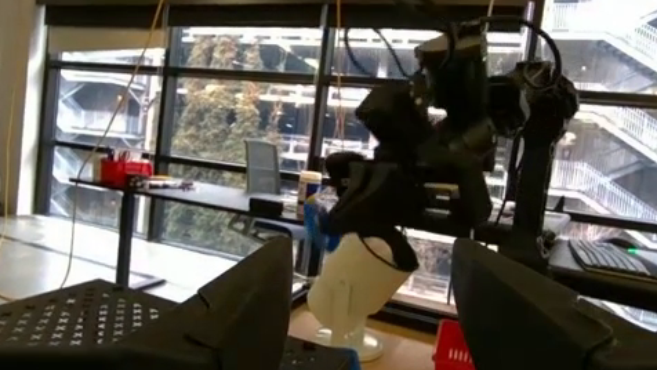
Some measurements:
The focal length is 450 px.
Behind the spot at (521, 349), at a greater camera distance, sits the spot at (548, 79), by 52.4 cm.
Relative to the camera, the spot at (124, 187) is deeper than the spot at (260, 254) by 236.9 cm.
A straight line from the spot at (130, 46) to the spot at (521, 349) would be 417.4 cm long.
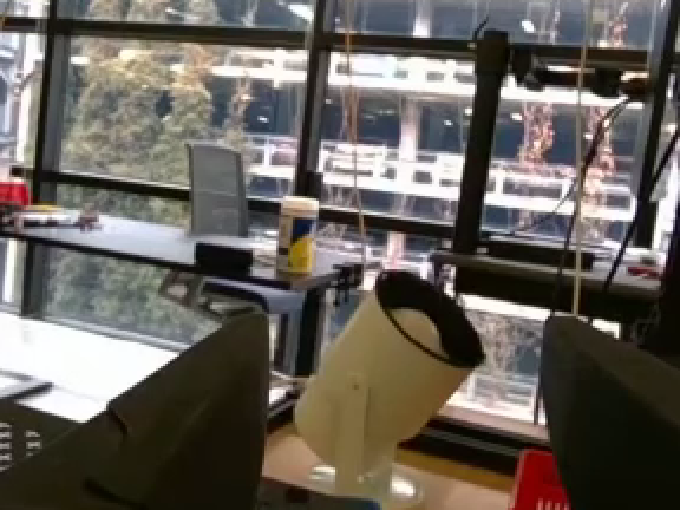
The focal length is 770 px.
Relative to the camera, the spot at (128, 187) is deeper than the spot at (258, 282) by 151.0 cm.
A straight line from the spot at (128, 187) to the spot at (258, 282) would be 174.1 cm long.
